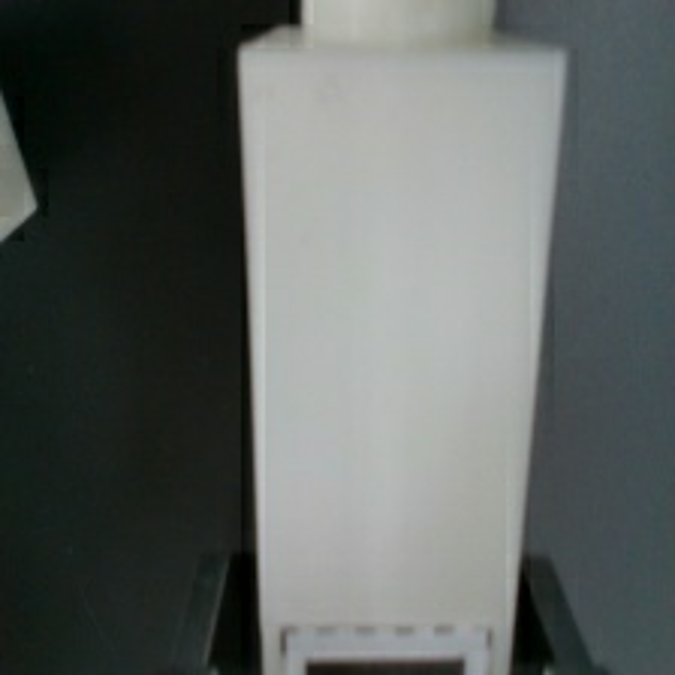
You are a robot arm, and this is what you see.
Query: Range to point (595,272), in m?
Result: Somewhere near 0.136 m.
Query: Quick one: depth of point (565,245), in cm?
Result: It's 13.4 cm away.
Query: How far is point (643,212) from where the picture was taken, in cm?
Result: Depth: 13.3 cm.
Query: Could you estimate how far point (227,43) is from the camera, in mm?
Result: I'd estimate 116 mm.
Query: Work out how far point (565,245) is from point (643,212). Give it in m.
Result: Roughly 0.022 m.
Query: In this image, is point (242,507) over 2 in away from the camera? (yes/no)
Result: yes
